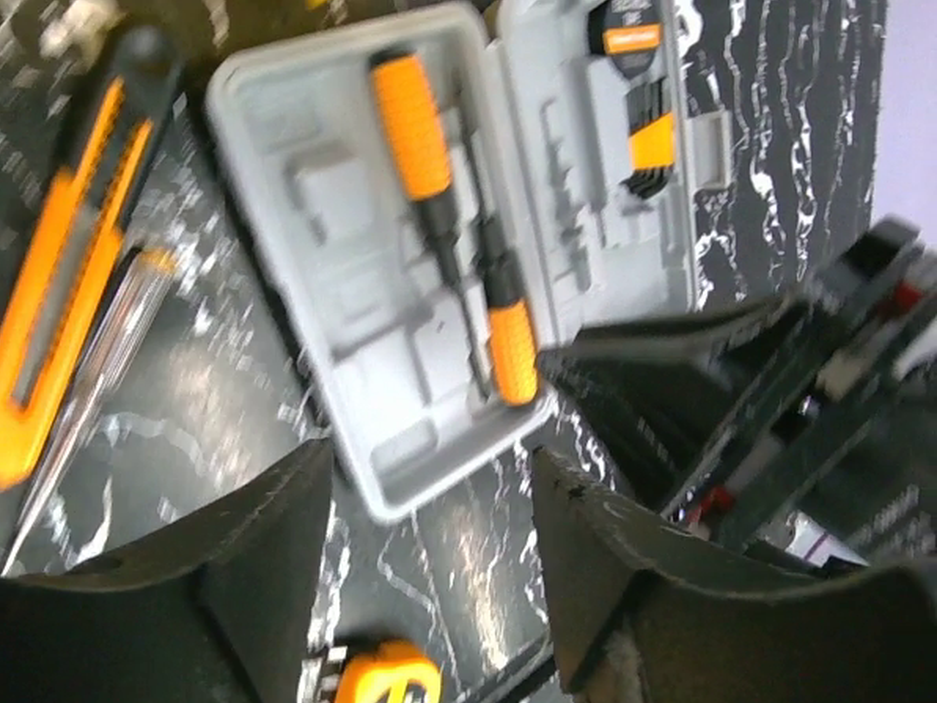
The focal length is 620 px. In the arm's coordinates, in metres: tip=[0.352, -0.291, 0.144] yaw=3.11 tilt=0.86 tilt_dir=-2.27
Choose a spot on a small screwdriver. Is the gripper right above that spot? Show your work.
Small screwdriver: at (407, 107)
Going straight down, the gripper lands at: (243, 362)
Offset right in the image ~ 0.062 m
Offset up in the image ~ 0.102 m
Image right, in the arm's axes = (cos(yaw), sin(yaw)) = (cos(3.11), sin(3.11)) = (-1.000, 0.032)
Image up, in the arm's axes = (-sin(yaw), cos(yaw)) = (-0.032, -1.000)
Move = offset right * image right + offset up * image up = 0.062 * (-1.000, 0.032) + 0.102 * (-0.032, -1.000) = (-0.065, -0.100) m
Target = tip + move = (0.352, -0.291) + (-0.065, -0.100) = (0.287, -0.391) m
Length of the move = sqrt((-0.065)**2 + (-0.100)**2) = 0.119 m
Lined up (within 0.02 m)? 0.119 >= 0.02, so no
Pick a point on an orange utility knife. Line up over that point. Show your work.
Orange utility knife: at (121, 110)
Going straight down, the gripper lands at: (243, 362)
Offset right in the image ~ -0.041 m
Offset up in the image ~ 0.091 m
Image right, in the arm's axes = (cos(yaw), sin(yaw)) = (cos(3.11), sin(3.11)) = (-1.000, 0.032)
Image up, in the arm's axes = (-sin(yaw), cos(yaw)) = (-0.032, -1.000)
Move = offset right * image right + offset up * image up = -0.041 * (-1.000, 0.032) + 0.091 * (-0.032, -1.000) = (0.038, -0.092) m
Target = tip + move = (0.352, -0.291) + (0.038, -0.092) = (0.390, -0.383) m
Length of the move = sqrt(0.038**2 + (-0.092)**2) = 0.100 m
Already lined up (within 0.02 m)? 0.100 >= 0.02, so no
